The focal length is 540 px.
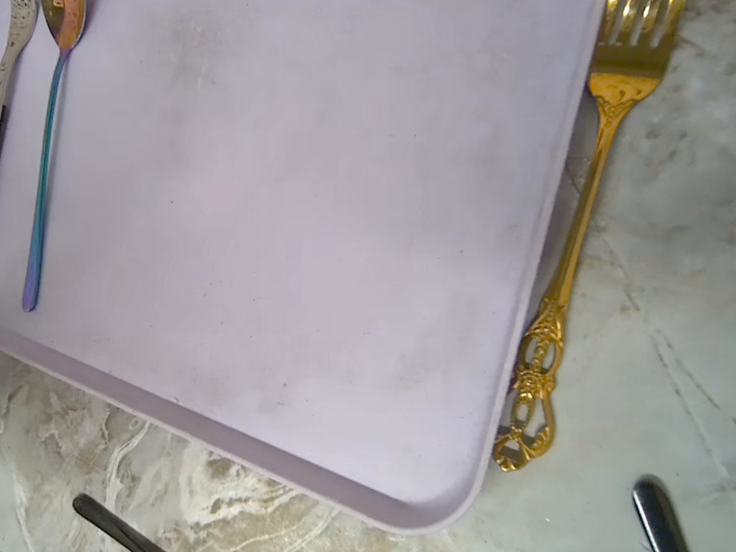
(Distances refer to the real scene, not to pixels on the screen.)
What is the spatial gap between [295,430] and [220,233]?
4.01 inches

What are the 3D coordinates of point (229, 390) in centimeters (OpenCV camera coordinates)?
(-7.2, 5.5, 26.6)

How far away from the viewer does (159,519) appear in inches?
10.80

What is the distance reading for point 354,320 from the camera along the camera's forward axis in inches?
9.84

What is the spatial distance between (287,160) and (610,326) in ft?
0.510

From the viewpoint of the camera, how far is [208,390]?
0.269 meters

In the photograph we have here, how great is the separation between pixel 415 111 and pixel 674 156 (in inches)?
3.88

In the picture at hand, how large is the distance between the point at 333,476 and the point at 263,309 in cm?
8.1

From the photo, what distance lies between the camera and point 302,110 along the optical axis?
0.267m

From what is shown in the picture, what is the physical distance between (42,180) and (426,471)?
0.277 metres

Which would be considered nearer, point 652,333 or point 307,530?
point 652,333

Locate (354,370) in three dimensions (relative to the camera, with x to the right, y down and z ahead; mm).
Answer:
(-8, 41, 248)

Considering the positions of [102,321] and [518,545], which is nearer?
[518,545]

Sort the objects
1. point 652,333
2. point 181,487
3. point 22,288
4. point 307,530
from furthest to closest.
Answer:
point 22,288, point 181,487, point 307,530, point 652,333

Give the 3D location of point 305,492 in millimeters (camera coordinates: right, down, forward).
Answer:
(-29, 91, 236)

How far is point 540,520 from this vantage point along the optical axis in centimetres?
22.4

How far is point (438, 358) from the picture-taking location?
23.8 cm

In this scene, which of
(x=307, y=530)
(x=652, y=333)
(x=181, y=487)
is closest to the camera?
(x=652, y=333)

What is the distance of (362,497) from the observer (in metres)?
0.236

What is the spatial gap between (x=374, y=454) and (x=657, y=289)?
0.126m

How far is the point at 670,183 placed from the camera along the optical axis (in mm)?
223

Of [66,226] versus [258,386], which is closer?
[258,386]

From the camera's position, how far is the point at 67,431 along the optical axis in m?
0.298
